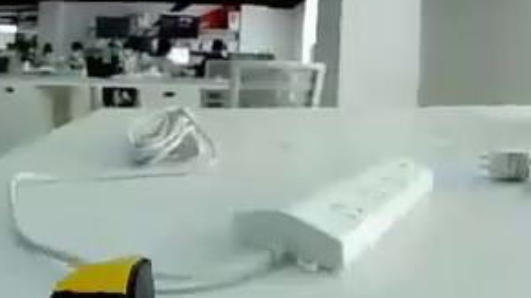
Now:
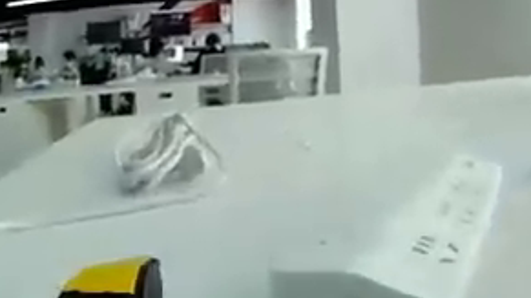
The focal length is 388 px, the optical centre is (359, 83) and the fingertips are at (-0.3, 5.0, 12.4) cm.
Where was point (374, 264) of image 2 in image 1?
[302, 211]
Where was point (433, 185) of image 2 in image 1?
[366, 174]
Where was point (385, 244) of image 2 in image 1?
[314, 201]
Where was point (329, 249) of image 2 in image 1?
[275, 199]
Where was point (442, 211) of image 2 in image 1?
[365, 190]
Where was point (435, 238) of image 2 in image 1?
[350, 203]
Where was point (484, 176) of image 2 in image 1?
[411, 173]
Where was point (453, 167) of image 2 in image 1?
[390, 165]
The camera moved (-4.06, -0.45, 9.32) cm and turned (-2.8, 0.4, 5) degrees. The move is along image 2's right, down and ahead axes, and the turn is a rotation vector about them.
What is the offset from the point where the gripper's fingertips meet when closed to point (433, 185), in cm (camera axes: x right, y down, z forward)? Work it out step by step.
Match in image 1: (366, 174)
Lens distortion: small
Corrected for the turn = (366, 174) rotated by (2.8, -0.4, -5) degrees = (370, 153)
Parallax in x = 370 - 433 = -63 px
Pixels from centre = 370 - 359 = 11 px
Depth = (focal length * move right - pixels from centre * move ahead) / parallax = (388 * (-4.06) - 11 * 9.32) / (-63) = (-1575.28 - 102.52) / (-63) = -1677.8 / (-63) = 26.6 cm
Right of the camera ≈ 5.2 cm
Down from the camera ≈ 7.3 cm
From the fingertips = (right, down, depth) - fingertips = (5.2, 7.3, 26.6) - (-0.3, 5.0, 12.4) = (5.5, 2.3, 14.2) cm
Is that point where the fingertips would close? no
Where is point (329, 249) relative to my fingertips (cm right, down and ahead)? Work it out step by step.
Match in image 1: (275, 199)
Lens distortion: large, but it mostly cancels out here
Corrected for the turn = (275, 199) rotated by (2.8, -0.4, -5) degrees = (283, 186)
Parallax in y = 186 - 249 = -63 px
Pixels from centre = 186 - 83 = 103 px
Depth = (focal length * move down - pixels from centre * move ahead) / parallax = (388 * (-0.45) - 103 * 9.32) / (-63) = (-174.6 - 959.96) / (-63) = -1134.56 / (-63) = 18.0 cm
Right of the camera ≈ -1.5 cm
Down from the camera ≈ 8.3 cm
From the fingertips = (right, down, depth) - fingertips = (-1.5, 8.3, 18.0) - (-0.3, 5.0, 12.4) = (-1.2, 3.3, 5.6) cm
Is that point where the fingertips would close? no
